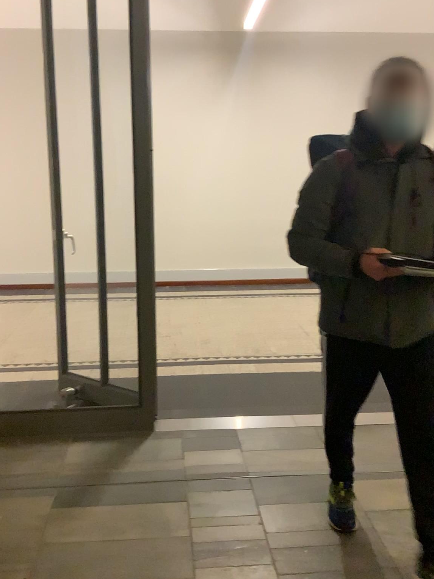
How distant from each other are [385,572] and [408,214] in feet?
4.31

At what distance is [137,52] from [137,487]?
7.24 ft

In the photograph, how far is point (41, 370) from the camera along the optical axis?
4368 millimetres

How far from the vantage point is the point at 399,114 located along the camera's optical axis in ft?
6.82

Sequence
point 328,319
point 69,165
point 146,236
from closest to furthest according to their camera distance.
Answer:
point 328,319 → point 146,236 → point 69,165

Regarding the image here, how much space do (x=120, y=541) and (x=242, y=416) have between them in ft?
4.35

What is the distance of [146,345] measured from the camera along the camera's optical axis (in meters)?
3.41

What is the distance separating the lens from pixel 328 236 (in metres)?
2.22

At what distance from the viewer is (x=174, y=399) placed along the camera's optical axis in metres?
3.91

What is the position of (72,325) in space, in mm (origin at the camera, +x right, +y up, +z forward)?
(-1036, -254, 4355)

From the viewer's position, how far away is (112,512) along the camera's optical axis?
8.70ft

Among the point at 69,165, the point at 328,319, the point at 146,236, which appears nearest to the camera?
the point at 328,319

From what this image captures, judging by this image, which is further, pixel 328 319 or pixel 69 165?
pixel 69 165

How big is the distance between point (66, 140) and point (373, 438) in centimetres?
307

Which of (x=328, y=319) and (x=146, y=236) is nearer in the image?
(x=328, y=319)

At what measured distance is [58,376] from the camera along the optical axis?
144 inches

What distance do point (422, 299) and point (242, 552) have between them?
119 cm

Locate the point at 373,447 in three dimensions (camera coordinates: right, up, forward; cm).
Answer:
(81, -81, 319)

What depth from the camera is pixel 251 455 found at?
3158 mm

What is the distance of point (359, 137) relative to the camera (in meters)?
2.13

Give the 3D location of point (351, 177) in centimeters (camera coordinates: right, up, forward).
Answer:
(48, 40, 215)

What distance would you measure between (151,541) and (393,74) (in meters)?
1.98
